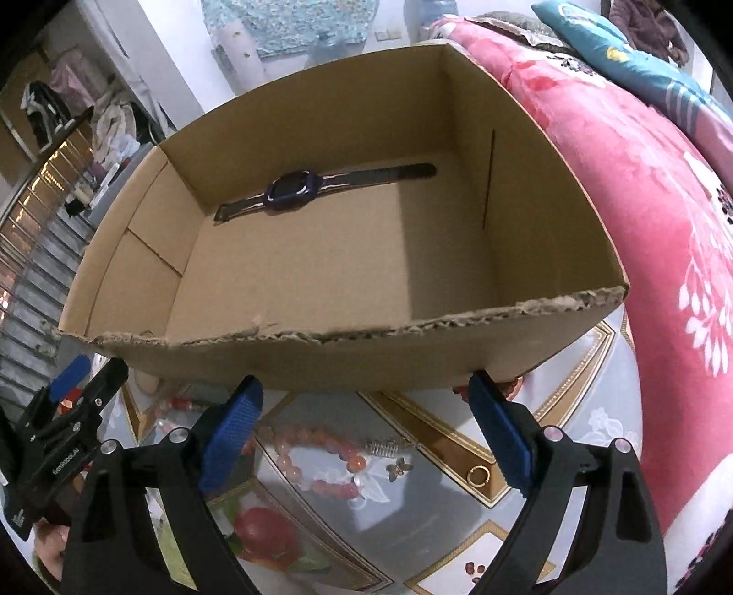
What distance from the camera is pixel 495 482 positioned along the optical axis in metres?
0.122

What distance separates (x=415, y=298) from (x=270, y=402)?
121 mm

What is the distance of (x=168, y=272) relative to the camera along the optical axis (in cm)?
24.2

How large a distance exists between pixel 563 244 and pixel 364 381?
0.094 m

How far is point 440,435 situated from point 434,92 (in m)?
0.250

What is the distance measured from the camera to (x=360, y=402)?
0.534 feet

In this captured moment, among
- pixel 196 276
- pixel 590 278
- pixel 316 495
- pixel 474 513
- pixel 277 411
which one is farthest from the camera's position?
pixel 196 276

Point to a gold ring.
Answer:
[479, 477]

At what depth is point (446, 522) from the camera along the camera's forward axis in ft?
0.386

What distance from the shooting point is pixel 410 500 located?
129 mm

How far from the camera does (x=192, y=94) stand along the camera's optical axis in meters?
1.157

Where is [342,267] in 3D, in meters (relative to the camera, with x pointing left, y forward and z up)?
(0.015, 0.206, 0.026)

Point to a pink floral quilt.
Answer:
(641, 206)

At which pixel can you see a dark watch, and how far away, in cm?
[292,190], 24.5 cm

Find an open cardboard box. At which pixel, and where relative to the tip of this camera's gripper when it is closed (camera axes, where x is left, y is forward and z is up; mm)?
(344, 361), offset (7, -45, 19)

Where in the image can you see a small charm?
[398, 468]

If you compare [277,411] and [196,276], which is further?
[196,276]

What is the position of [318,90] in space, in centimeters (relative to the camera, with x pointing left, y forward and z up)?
(3.8, 18.4, 17.7)

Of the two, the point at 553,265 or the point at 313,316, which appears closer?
the point at 553,265

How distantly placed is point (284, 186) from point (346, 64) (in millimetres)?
132

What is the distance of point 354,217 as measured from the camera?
225mm

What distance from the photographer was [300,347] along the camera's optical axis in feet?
0.234

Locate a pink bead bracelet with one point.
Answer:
(320, 462)
